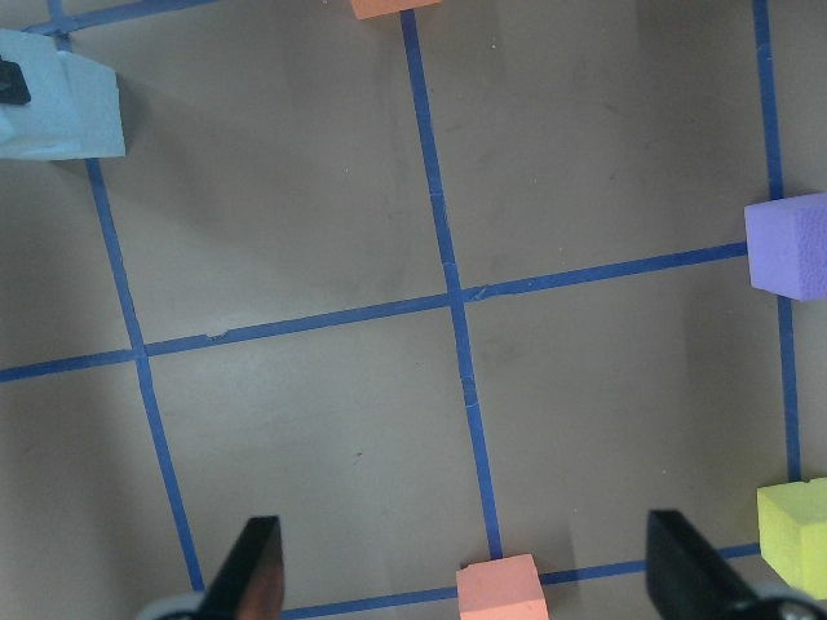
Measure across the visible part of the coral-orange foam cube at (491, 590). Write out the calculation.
Actual size ≈ 6.0 cm
Endpoints: (459, 593), (540, 586)
Size in pixels = √((540 - 459)² + (593 - 586)²) = 81 px
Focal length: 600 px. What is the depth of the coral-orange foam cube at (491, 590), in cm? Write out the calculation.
Distance = focal length · actual size / size in pixels = 600 · 6.0 / 81 = 44.4 cm
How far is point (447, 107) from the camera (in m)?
0.42
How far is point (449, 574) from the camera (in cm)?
48.2
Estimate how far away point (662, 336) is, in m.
0.44
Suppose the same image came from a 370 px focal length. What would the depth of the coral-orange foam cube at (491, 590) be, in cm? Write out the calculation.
Distance = focal length · actual size / size in pixels = 370 · 6.0 / 81 = 27.4 cm
